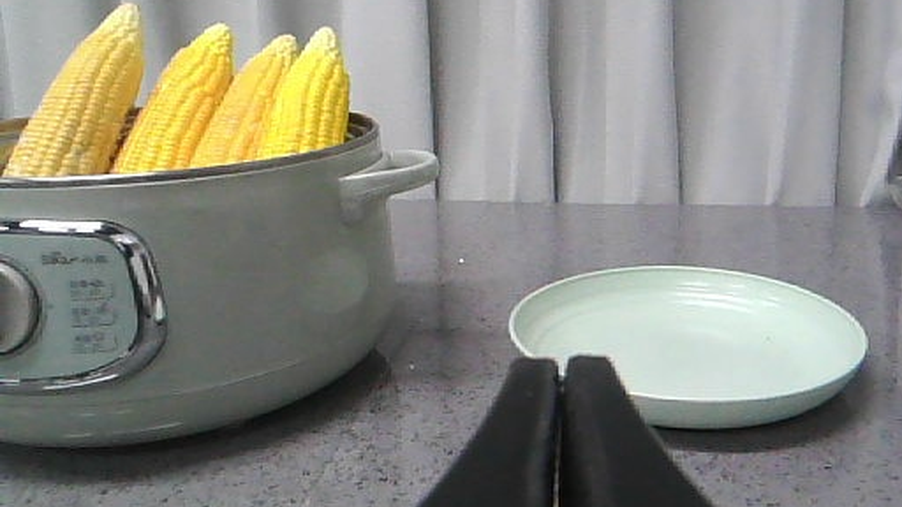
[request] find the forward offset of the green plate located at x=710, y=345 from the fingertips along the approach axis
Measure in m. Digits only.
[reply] 0.341
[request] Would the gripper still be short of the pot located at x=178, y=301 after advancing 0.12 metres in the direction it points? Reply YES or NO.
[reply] YES
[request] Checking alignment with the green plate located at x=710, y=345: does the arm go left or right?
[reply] right
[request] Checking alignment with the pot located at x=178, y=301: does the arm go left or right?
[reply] left
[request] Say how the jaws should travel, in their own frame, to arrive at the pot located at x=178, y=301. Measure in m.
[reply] left by 0.165 / down by 0.103 / forward by 0.233
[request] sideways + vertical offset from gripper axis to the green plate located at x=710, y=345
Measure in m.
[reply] right by 0.084 / down by 0.190
